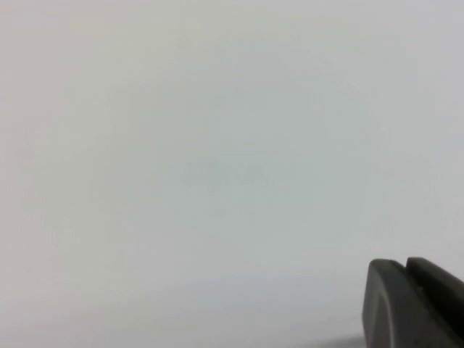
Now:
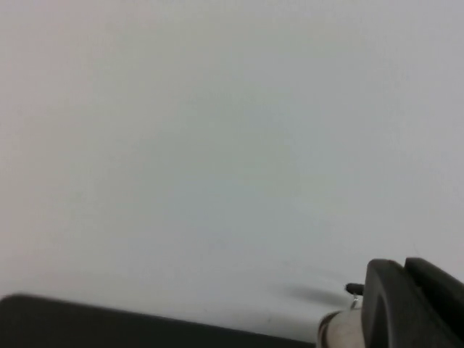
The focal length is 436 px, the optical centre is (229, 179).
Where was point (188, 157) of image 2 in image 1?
[115, 288]
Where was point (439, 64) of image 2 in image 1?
[407, 54]
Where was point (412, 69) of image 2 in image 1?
[370, 76]
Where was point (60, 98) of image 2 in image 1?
out of view
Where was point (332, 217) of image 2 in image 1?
[332, 281]
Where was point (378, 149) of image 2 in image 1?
[361, 187]
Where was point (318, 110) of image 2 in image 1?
[259, 174]
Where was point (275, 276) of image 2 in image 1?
out of view
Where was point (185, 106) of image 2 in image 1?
[81, 235]
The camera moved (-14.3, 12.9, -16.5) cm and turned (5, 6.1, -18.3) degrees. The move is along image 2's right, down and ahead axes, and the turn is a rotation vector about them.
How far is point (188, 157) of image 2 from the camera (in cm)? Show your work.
In image 1: (115, 288)
Lens distortion: small
Without the rotation = (115, 288) rotated by (-5, -6.1, 18.3) degrees = (24, 282)
Shift in x = 24 − 188 = -164 px
Pixels from centre = 24 − 229 = -205 px
Depth = (focal length × move right − pixels from centre × move ahead) / shift = (436 × (-14.3) − (-205) × (-16.5)) / (-164) = (-6234.8 − 3382.5) / (-164) = -9617.3 / (-164) = 58.6 cm
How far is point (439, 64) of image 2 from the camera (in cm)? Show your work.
In image 1: (407, 54)
Lens distortion: small
Without the rotation = (407, 54) rotated by (-5, -6.1, 18.3) degrees = (376, 149)
Shift in y = 149 − 64 = 85 px
Pixels from centre = 149 − 179 = -30 px
Depth = (focal length × move down − pixels from centre × move ahead) / shift = (436 × 12.9 − (-30) × (-16.5)) / 85 = (5624.4 − 495) / 85 = 5129.4 / 85 = 60.3 cm
